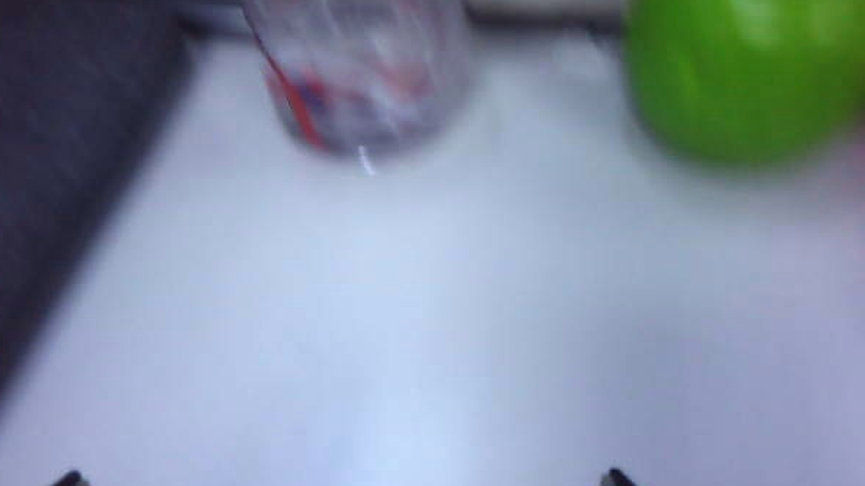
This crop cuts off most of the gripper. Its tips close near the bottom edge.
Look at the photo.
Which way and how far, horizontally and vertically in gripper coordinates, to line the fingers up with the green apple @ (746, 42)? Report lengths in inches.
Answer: 4.0 inches to the right and 1.1 inches up
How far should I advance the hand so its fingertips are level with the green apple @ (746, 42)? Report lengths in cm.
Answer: approx. 12.6 centimetres
